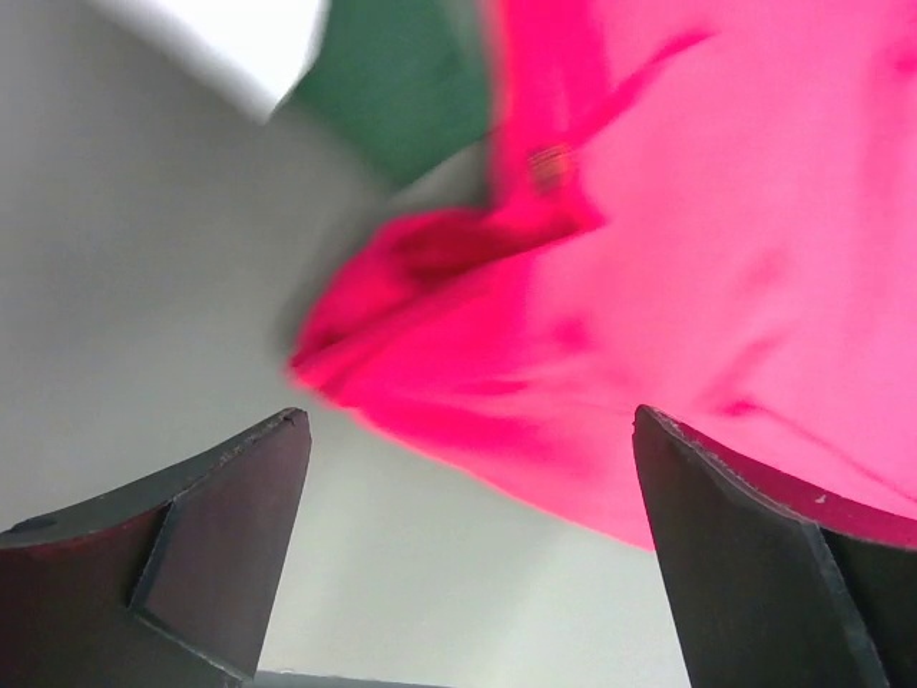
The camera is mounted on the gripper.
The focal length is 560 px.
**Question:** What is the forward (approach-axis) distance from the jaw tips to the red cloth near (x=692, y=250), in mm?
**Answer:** 131 millimeters

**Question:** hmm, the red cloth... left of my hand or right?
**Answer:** Right

